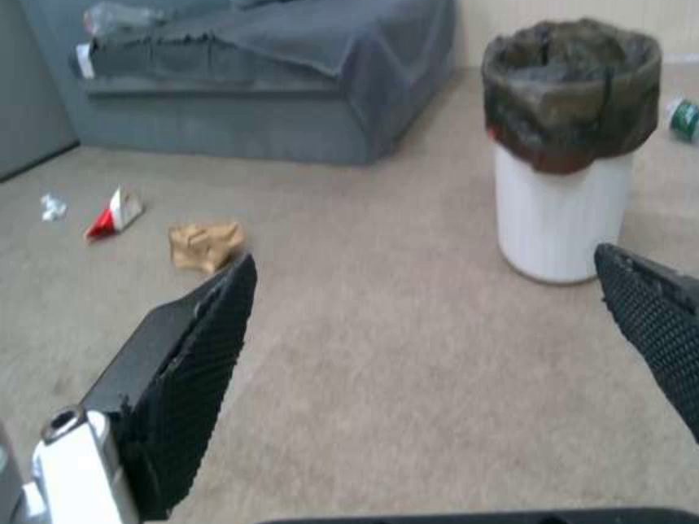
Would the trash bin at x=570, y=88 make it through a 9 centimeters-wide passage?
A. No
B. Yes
A
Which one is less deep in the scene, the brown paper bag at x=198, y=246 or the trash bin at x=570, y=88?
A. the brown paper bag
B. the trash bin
B
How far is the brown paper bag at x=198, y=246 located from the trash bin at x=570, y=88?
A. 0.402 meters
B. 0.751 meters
B
